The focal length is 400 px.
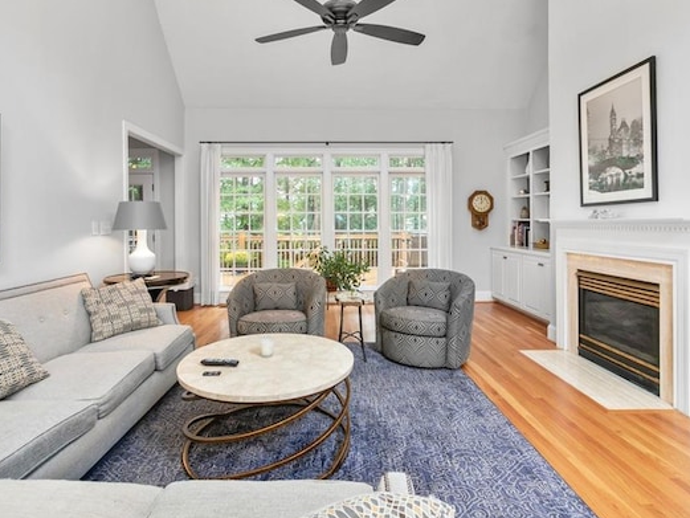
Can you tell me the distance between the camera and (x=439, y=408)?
2.72 meters

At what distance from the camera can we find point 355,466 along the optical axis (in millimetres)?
2046

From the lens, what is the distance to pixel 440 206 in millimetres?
6186

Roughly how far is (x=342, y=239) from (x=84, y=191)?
369 cm

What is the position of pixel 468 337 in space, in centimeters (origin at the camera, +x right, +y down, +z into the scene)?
(106, 67, 348)

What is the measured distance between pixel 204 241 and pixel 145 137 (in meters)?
1.86

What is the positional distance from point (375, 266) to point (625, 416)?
4.11m

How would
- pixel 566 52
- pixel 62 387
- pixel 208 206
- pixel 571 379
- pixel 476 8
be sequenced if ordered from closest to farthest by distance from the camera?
pixel 62 387
pixel 571 379
pixel 566 52
pixel 476 8
pixel 208 206

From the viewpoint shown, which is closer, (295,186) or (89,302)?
(89,302)

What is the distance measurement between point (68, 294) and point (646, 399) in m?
4.14

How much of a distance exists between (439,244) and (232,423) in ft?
14.8

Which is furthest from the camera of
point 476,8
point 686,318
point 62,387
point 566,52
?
point 476,8

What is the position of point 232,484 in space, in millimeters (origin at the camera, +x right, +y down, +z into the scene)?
(-356, 708, 1252)

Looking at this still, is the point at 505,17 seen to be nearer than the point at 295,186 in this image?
Yes

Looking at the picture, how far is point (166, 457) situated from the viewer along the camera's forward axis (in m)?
2.10

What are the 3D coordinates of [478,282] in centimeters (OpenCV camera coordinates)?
(212, 37, 639)

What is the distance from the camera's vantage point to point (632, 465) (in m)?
2.08

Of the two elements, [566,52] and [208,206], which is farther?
[208,206]

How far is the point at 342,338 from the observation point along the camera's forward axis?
434 cm

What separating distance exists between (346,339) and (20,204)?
3080 mm

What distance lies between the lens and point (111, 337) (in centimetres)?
286

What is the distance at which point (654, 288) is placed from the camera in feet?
9.61

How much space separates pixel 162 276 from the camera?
158 inches
